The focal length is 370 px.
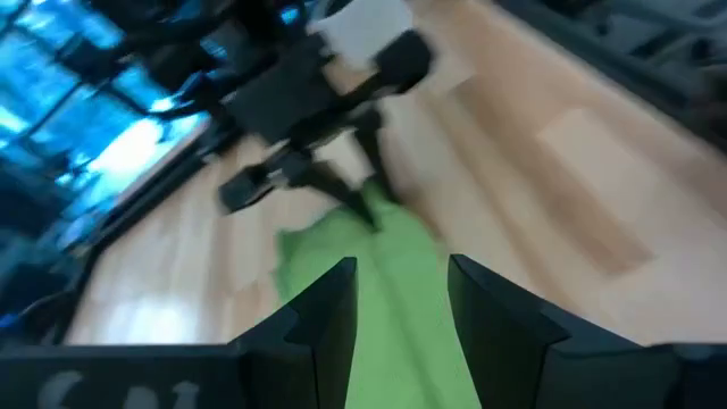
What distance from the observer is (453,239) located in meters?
0.249

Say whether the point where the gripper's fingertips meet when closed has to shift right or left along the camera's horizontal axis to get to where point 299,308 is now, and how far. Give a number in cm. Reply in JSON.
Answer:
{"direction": "left", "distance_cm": 2.3}

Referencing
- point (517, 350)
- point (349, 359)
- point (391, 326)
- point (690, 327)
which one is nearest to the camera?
point (517, 350)

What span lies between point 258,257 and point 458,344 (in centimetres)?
23.0

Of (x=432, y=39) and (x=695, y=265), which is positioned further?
(x=432, y=39)

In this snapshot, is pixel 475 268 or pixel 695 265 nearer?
pixel 475 268

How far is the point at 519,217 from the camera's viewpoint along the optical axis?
0.229 m

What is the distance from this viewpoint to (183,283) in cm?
43.0

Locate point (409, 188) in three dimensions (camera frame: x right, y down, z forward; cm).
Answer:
(3.5, -1.7, 29.9)

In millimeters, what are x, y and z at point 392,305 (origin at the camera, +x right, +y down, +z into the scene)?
(17, 65, 247)

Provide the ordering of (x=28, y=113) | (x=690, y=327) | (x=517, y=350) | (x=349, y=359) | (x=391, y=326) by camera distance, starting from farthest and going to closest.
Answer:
1. (x=28, y=113)
2. (x=391, y=326)
3. (x=690, y=327)
4. (x=349, y=359)
5. (x=517, y=350)

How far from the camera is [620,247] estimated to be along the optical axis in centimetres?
18.7

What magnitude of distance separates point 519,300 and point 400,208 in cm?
21.8

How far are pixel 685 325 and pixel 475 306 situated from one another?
0.451 feet

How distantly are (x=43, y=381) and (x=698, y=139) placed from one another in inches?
10.50

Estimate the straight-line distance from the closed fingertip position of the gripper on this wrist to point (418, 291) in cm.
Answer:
13.9

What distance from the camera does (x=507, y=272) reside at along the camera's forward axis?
0.215 m

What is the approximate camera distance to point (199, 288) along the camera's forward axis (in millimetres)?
404

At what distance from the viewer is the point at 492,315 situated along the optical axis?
7.5 cm

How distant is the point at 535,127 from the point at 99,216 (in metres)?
0.775

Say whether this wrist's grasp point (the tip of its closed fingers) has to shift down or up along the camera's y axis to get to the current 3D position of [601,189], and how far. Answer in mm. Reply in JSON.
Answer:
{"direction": "up", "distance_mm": 30}

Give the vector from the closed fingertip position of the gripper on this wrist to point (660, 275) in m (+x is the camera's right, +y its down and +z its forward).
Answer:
(0.128, 0.012, 0.062)

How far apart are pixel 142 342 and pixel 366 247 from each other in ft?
1.011

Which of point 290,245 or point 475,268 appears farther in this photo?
point 290,245

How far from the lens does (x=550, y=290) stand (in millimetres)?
196

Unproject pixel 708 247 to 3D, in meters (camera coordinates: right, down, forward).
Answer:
(0.157, 0.018, 0.167)

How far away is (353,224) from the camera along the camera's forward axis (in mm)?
312
